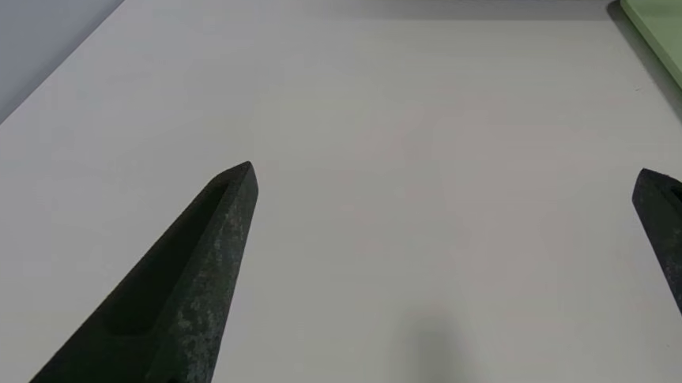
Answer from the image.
Query: How far away does the spot at pixel column 75, row 199 sit from the point where this was shot?
A. 0.441 m
B. 0.276 m
Result: B.
Query: How far away does the spot at pixel column 355, row 101 sit from the point where this was shot?
A. 0.321 m
B. 0.579 m
C. 0.178 m
Result: A.
Query: How far away does the spot at pixel column 533, row 103 sit from the point where this was shot?
A. 0.152 m
B. 0.301 m
C. 0.596 m
Result: B.
